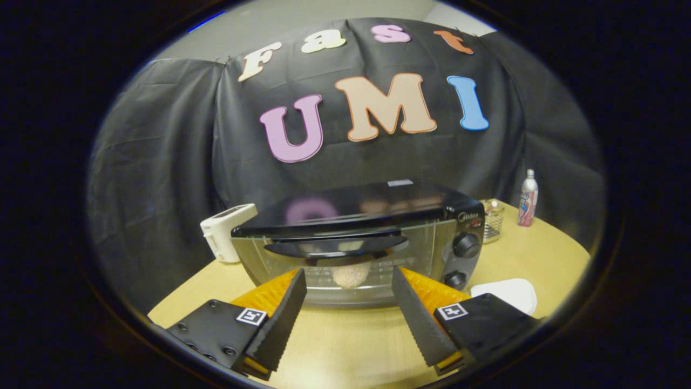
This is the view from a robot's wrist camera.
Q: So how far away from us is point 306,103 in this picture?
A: 60.6 cm
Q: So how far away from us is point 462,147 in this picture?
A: 58.2 cm
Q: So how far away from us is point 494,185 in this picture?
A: 60.2 cm
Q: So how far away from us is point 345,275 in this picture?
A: 22.3 cm
